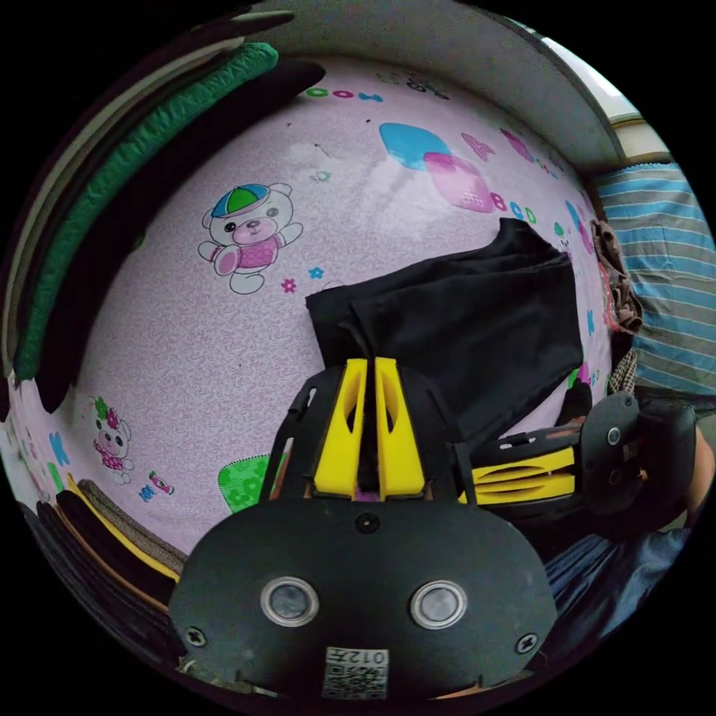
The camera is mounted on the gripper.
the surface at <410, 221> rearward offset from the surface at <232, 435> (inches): 1.2
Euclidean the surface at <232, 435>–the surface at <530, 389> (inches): 16.2
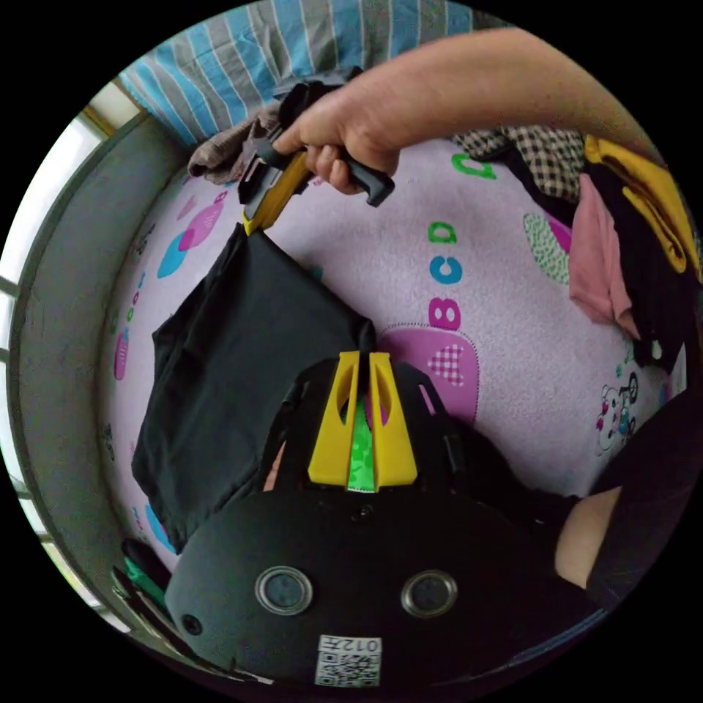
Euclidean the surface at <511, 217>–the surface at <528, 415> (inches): 11.4
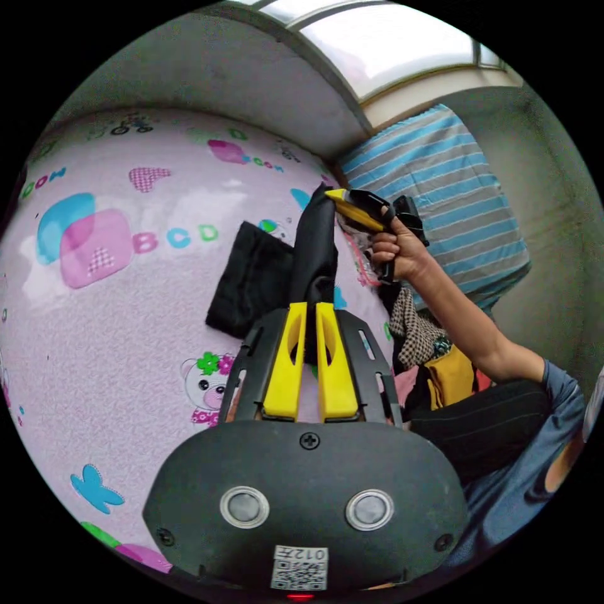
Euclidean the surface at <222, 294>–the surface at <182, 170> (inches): 12.2
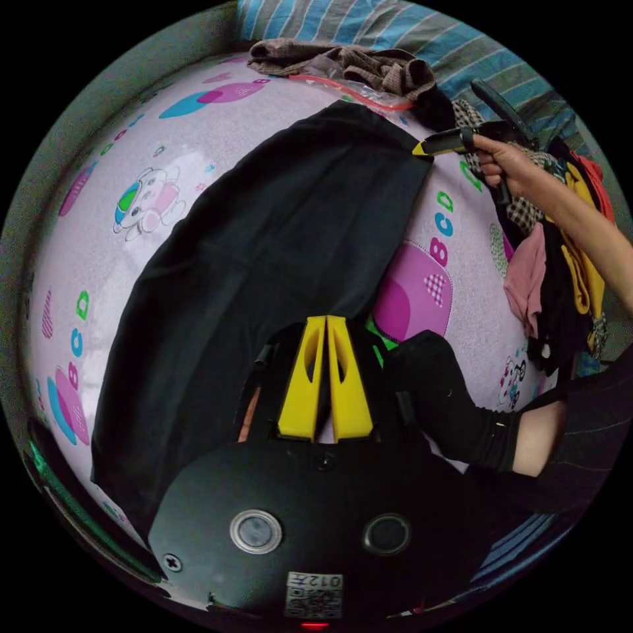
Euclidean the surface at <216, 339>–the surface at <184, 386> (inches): 2.4
